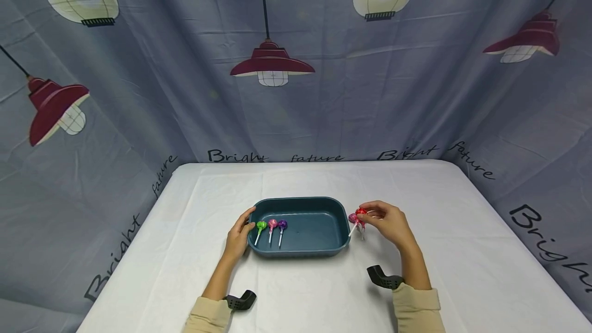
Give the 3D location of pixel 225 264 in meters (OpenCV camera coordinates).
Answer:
(-0.137, 0.237, 0.476)

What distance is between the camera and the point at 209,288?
17.88 inches

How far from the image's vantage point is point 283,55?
50.8cm

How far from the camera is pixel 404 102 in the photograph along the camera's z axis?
1.981 feet

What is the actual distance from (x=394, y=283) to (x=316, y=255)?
184mm

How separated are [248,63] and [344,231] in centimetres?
51.7

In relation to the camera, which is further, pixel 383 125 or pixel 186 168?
pixel 186 168

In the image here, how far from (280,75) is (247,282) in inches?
21.77

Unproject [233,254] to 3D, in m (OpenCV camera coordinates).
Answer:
(-0.125, 0.218, 0.488)

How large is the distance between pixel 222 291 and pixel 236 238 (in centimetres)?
11.7

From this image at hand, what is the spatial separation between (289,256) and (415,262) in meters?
0.270

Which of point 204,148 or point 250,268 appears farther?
point 204,148

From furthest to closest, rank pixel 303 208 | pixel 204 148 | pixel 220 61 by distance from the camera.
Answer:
1. pixel 204 148
2. pixel 303 208
3. pixel 220 61

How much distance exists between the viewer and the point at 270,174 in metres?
0.768

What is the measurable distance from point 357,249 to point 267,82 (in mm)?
524

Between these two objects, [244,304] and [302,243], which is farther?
[302,243]

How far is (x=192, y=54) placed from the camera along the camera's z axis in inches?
20.10

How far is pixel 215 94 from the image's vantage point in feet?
1.957

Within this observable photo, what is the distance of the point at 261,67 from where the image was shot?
534 mm

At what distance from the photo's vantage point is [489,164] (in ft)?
2.181

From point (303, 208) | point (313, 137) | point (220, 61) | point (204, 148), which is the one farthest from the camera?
point (204, 148)

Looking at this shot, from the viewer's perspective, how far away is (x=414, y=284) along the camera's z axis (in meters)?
0.380

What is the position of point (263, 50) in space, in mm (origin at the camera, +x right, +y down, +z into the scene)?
(-59, -296, 504)
